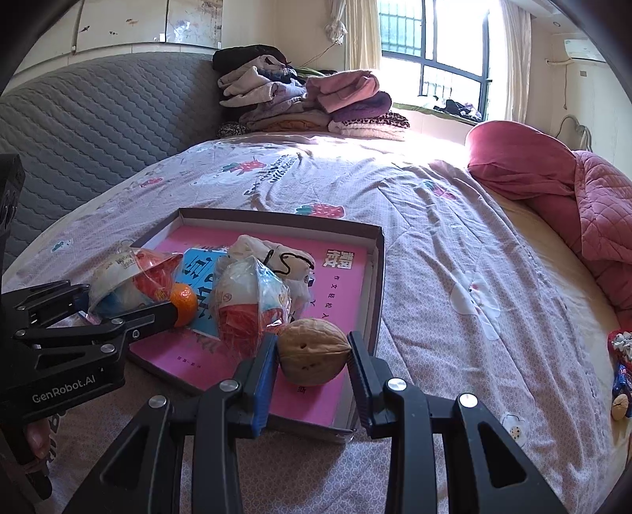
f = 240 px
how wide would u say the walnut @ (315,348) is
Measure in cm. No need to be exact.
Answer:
3
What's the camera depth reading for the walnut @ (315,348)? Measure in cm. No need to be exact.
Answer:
10
